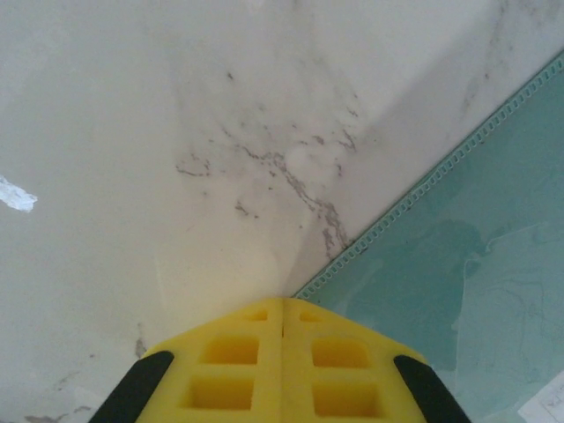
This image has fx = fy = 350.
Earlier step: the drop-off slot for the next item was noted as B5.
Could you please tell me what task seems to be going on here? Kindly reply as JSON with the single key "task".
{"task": "possibly reaching toward the green plastic item on the surface, though the exact goal isn't clear"}

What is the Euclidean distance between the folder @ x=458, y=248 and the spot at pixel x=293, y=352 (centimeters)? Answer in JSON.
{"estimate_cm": 6.4}

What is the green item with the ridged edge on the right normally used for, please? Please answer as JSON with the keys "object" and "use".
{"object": "green plastic folder or pouch", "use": "holding and protecting papers or documents"}

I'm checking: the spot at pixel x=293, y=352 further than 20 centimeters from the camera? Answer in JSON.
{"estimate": false}

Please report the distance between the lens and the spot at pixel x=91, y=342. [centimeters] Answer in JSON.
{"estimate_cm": 7.9}

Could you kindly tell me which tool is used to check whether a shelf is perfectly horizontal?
A spirit level.

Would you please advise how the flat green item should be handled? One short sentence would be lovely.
Please grip it gently near its edge so the thin plastic doesn't crease or tear.

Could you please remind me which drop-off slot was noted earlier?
Slot B5.

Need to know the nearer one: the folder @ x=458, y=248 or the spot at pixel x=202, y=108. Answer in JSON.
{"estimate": "spot at pixel x=202, y=108"}

